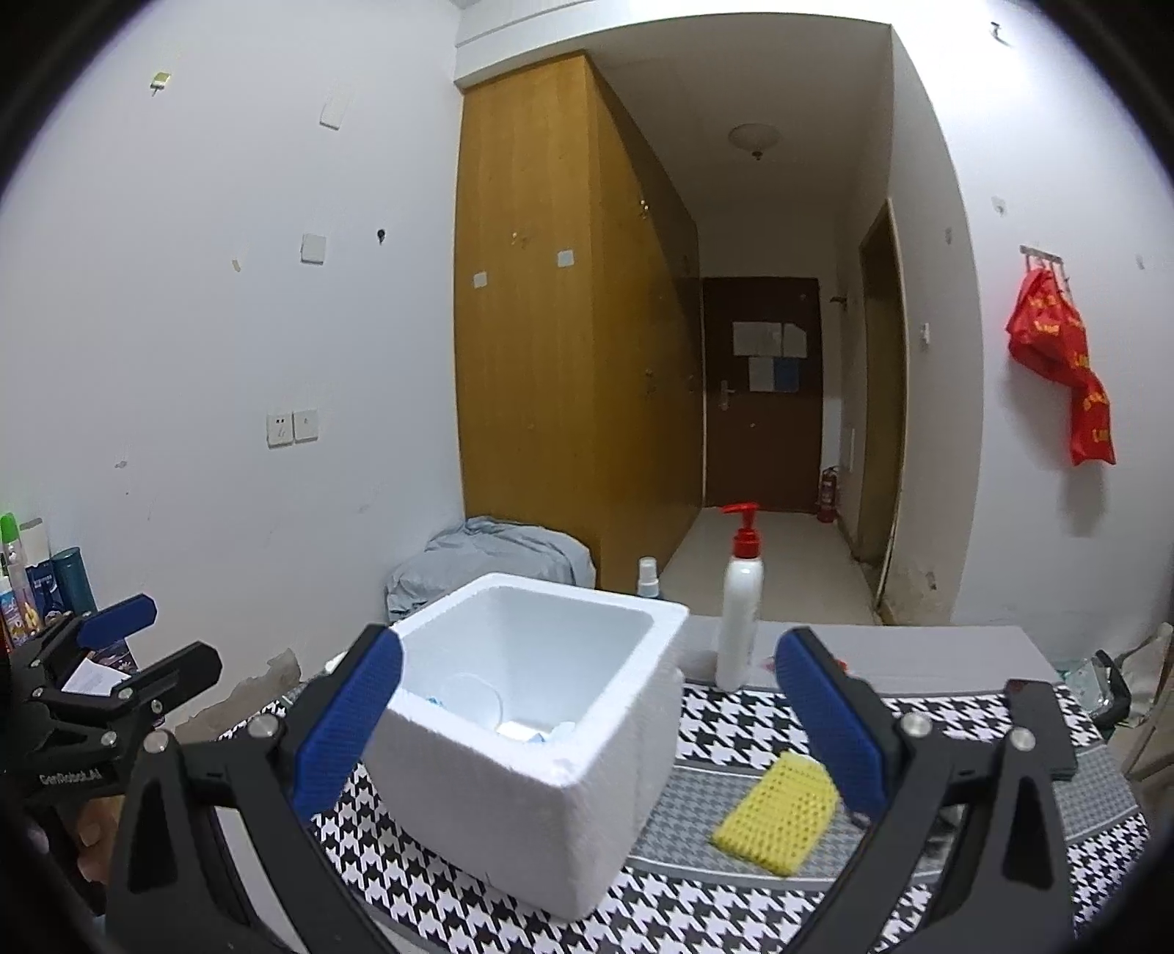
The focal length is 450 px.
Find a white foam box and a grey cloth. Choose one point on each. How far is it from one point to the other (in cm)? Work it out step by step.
White foam box: pixel (540, 820), depth ≈ 16.7 cm
Grey cloth: pixel (486, 544), depth ≈ 156.4 cm
Difference across the image ≈ 33.5 cm
Depth difference = 156.4 - 16.7 = 139.7 cm
Distance = √(difference across the image² + depth difference²) = √(33.5² + 139.7²) = 143.7 cm
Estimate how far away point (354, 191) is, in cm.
105.1
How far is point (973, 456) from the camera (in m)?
0.998
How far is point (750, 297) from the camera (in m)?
3.401
